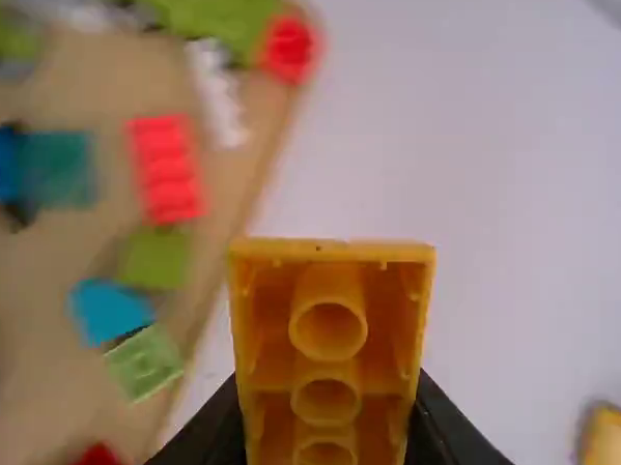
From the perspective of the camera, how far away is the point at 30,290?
0.742ft

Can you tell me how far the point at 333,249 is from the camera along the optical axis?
65 millimetres

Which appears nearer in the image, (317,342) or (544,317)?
(317,342)

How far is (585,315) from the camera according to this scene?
32.9 centimetres

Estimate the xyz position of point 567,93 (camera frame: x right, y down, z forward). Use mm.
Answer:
(220, -119, 337)

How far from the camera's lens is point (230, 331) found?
10.04 inches

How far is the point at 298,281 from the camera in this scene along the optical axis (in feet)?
0.229

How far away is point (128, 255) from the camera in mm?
216

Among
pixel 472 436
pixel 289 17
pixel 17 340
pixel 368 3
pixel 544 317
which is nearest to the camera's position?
pixel 472 436

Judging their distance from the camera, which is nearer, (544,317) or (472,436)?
(472,436)

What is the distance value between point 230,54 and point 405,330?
0.747ft

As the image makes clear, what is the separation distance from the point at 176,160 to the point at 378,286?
0.664 ft

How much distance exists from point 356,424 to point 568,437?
1.114 feet

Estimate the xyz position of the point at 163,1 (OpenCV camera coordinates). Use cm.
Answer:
(-8.6, -13.5, 23.9)

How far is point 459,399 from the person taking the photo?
0.967 feet

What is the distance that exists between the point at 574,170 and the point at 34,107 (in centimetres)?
39.4

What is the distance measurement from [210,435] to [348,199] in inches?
8.98

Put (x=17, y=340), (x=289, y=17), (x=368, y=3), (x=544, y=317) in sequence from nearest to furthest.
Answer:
(x=17, y=340)
(x=289, y=17)
(x=368, y=3)
(x=544, y=317)

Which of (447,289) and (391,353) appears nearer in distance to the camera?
(391,353)

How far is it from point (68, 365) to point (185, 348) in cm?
6.2

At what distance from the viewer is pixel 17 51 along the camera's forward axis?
23.1 cm

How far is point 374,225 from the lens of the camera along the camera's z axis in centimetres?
28.4

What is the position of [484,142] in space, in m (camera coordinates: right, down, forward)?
(0.136, -0.071, 0.312)
